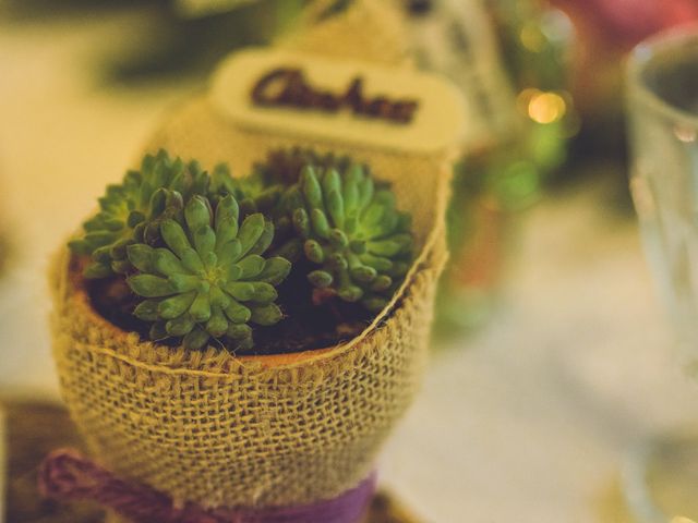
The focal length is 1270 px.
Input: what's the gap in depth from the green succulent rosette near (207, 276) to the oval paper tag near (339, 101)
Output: Approximately 0.064 meters.
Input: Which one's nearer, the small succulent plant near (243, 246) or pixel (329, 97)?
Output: The small succulent plant near (243, 246).
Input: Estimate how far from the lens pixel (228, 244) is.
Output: Approximately 0.230 meters.
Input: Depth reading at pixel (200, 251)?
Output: Approximately 0.231 meters.
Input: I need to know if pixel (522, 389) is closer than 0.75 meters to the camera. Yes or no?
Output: Yes.
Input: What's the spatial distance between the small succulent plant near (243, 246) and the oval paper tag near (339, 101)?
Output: Approximately 0.073 meters.
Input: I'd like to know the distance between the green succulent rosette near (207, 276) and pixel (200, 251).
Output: Approximately 0.005 meters.
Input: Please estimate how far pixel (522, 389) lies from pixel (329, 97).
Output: Approximately 0.123 meters.
